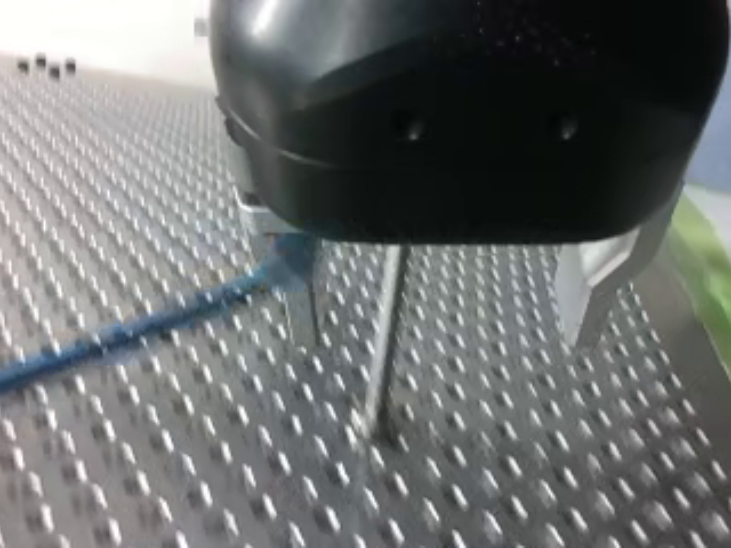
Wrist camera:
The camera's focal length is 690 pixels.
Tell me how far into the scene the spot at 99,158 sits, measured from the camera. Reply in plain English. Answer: The spot at 99,158 sits 47 cm from the camera.
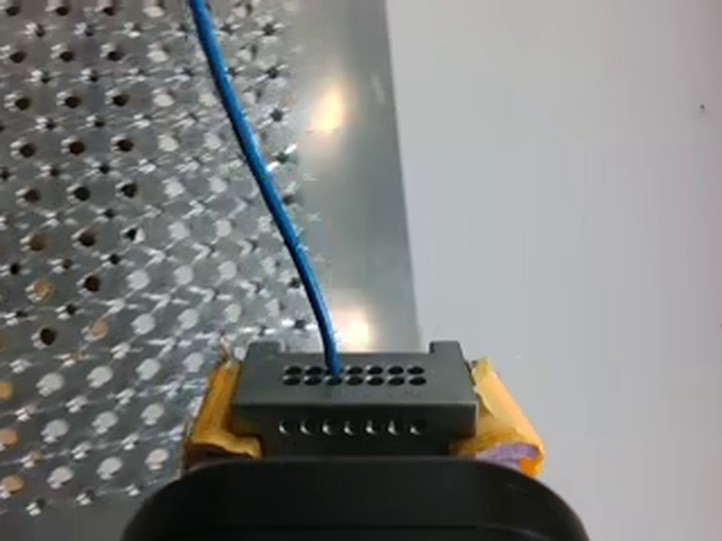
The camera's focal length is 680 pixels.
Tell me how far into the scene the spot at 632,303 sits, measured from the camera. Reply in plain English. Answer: The spot at 632,303 sits 44 cm from the camera.
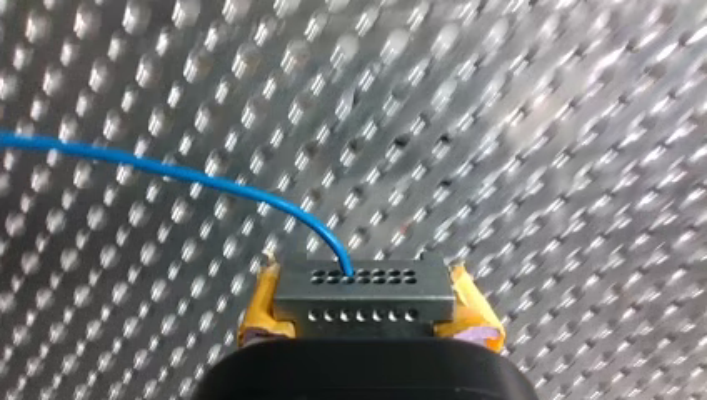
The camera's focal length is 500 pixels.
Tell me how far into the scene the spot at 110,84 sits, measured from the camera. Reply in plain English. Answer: The spot at 110,84 sits 21 cm from the camera.
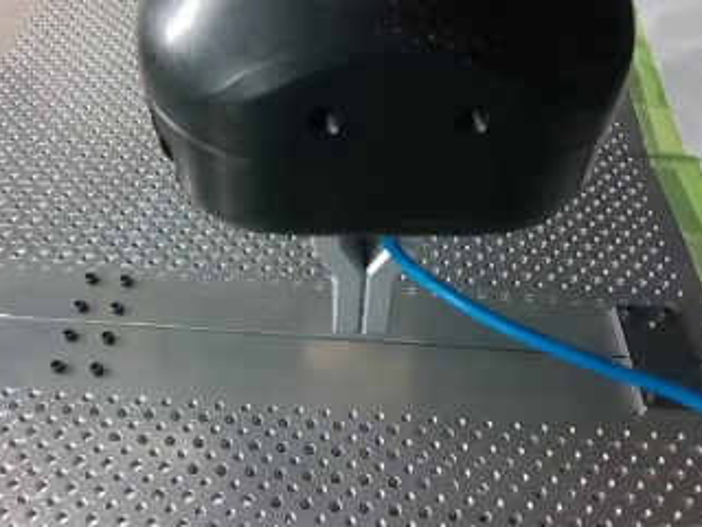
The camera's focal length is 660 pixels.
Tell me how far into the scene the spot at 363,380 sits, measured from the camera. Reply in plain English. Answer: The spot at 363,380 sits 51 cm from the camera.
